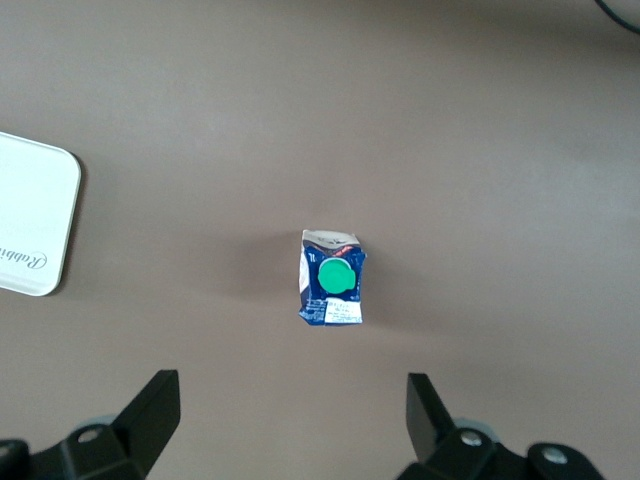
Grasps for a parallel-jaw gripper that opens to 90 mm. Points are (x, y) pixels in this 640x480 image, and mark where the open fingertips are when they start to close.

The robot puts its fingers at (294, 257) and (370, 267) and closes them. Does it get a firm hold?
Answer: Yes

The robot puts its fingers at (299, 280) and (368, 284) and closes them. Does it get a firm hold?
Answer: Yes

